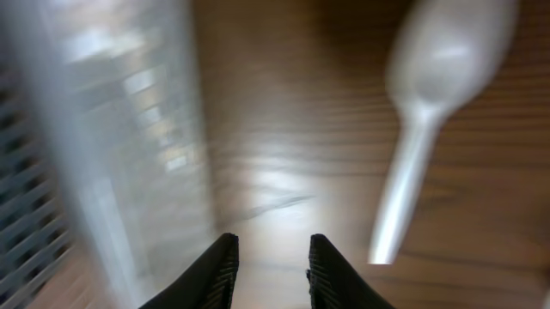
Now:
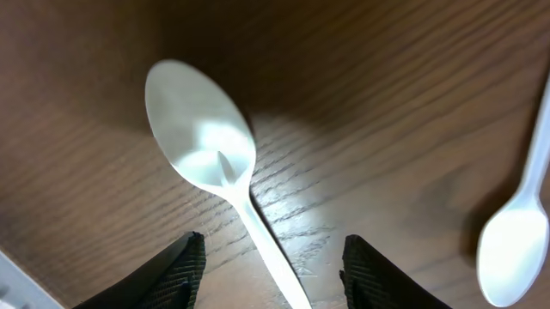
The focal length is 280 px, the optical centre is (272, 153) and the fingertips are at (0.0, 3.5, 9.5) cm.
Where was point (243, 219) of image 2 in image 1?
[405, 140]
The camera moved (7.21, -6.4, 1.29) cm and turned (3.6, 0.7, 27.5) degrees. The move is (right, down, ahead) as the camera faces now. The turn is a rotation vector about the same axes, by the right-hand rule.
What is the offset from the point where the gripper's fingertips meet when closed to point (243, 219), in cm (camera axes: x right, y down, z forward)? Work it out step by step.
In image 1: (405, 140)
Lens distortion: small
With the camera's turn undone = (405, 140) rotated by (-3.6, -0.7, -27.5) degrees = (383, 99)
Disparity in x = 383 - 243 = 140 px
Pixels from centre = 383 - 272 = 111 px
Depth = (focal length * move right - pixels from centre * move ahead) / disparity = (280 * 7.21 - 111 * 1.29) / 140 = (2018.8 - 143.19) / 140 = 1875.61 / 140 = 13.4 cm
Right of the camera = (x - centre x) * depth / focal length = (243 - 272) * 13.4 / 280 = -1.4 cm
Down from the camera = (y - centre y) * depth / focal length = (219 - 153) * 13.4 / 280 = 3.2 cm
From the fingertips = (right, down, depth) - fingertips = (-1.4, 3.2, 13.4) - (0.0, 3.5, 9.5) = (-1.4, -0.3, 3.9) cm
Would closing now pinch that exact spot? no
